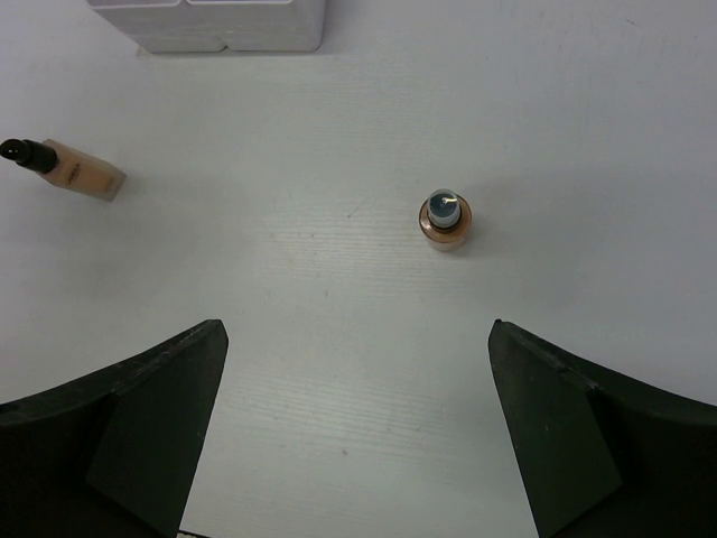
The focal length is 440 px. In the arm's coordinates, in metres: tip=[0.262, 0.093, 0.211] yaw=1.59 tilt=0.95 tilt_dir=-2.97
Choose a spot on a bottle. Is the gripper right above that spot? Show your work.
Bottle: at (67, 168)
Where the gripper would land: (413, 314)
Error right in the image ≈ -0.280 m
Error up in the image ≈ 0.122 m
Image right, in the arm's axes = (cos(yaw), sin(yaw)) = (cos(1.59), sin(1.59)) = (-0.019, 1.000)
Image up, in the arm's axes = (-sin(yaw), cos(yaw)) = (-1.000, -0.019)
Move = error right × image right + error up × image up = -0.280 × (-0.019, 1.000) + 0.122 × (-1.000, -0.019) = (-0.117, -0.282) m
Target = tip + move = (0.262, 0.093) + (-0.117, -0.282) = (0.145, -0.189) m
Length of the move = √((-0.117)² + (-0.282)²) = 0.305 m
Lined up (within 0.02 m)? 0.305 ≥ 0.02, so no
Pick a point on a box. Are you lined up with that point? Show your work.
Box: at (216, 24)
Where the gripper would land: (413, 314)
Error right in the image ≈ -0.154 m
Error up in the image ≈ 0.241 m
Image right, in the arm's axes = (cos(yaw), sin(yaw)) = (cos(1.59), sin(1.59)) = (-0.019, 1.000)
Image up, in the arm's axes = (-sin(yaw), cos(yaw)) = (-1.000, -0.019)
Move = error right × image right + error up × image up = -0.154 × (-0.019, 1.000) + 0.241 × (-1.000, -0.019) = (-0.238, -0.159) m
Target = tip + move = (0.262, 0.093) + (-0.238, -0.159) = (0.024, -0.066) m
Length of the move = √((-0.238)² + (-0.159)²) = 0.286 m
Lined up (within 0.02 m)? 0.286 ≥ 0.02, so no
